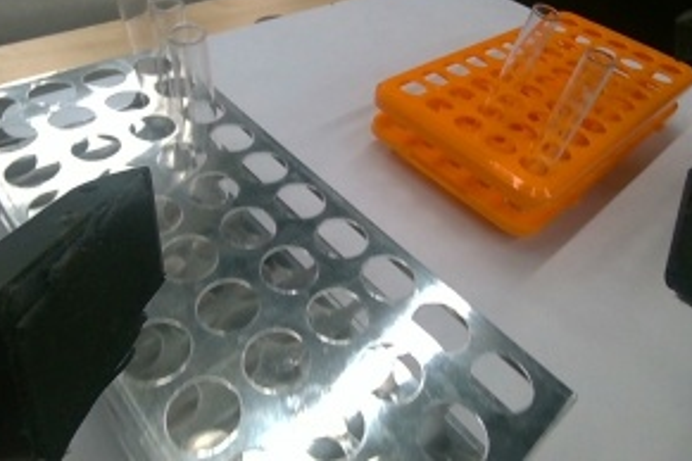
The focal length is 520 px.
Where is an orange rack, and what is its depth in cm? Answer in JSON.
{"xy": [457, 122], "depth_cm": 30.4}
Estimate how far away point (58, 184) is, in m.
0.186
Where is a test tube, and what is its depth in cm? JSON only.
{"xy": [595, 67], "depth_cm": 23.4}
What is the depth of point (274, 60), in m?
0.417
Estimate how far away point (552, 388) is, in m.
0.152
